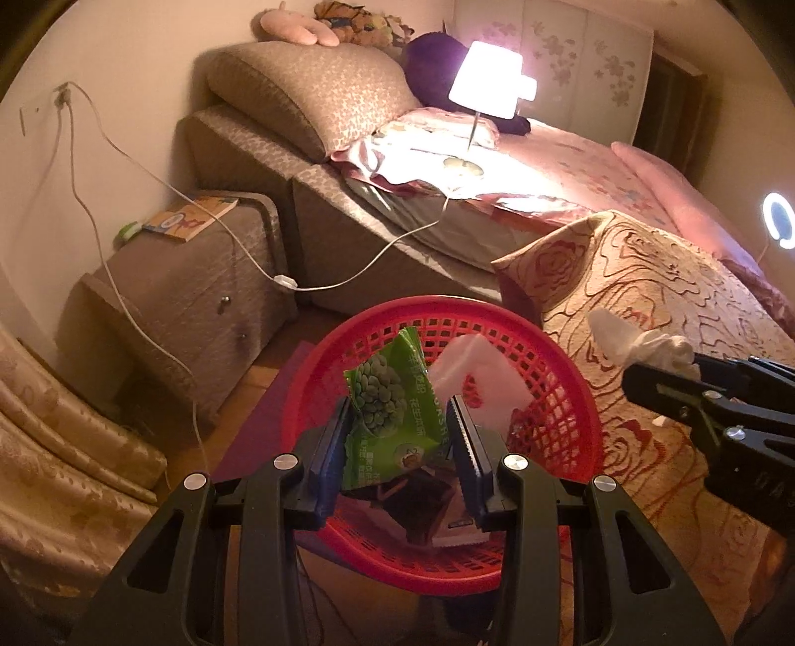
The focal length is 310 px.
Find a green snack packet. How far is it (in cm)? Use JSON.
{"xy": [398, 429], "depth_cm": 10.5}
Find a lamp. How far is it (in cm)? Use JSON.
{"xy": [490, 84], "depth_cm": 50.0}
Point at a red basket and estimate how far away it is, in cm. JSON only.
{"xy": [567, 438], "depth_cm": 19.0}
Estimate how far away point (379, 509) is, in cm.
19.3
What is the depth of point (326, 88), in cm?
64.8
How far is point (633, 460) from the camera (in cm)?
12.6
